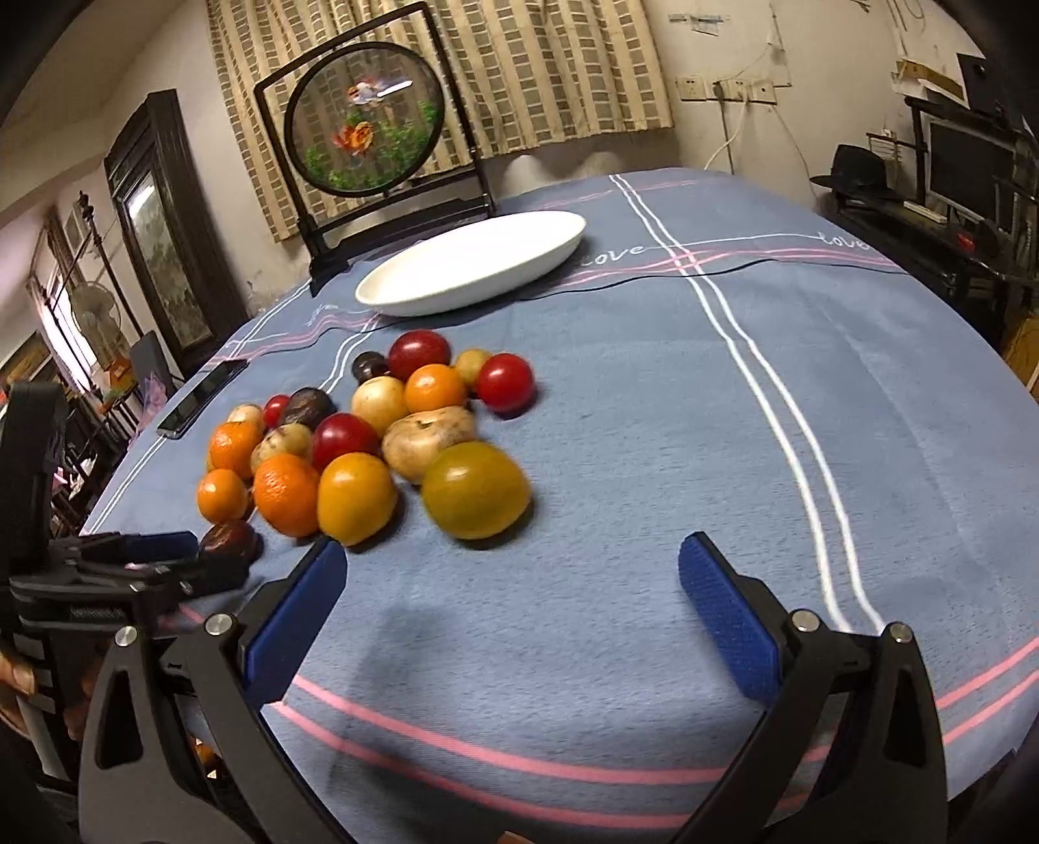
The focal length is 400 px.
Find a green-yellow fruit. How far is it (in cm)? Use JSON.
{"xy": [476, 491], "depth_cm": 14.1}
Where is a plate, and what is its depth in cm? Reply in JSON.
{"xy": [475, 263], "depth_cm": 43.7}
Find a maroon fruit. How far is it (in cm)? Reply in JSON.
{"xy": [231, 541], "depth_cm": 16.9}
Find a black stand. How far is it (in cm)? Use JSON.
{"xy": [364, 124], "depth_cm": 50.2}
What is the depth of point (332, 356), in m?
0.36
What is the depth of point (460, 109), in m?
0.49
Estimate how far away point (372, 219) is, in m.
1.25
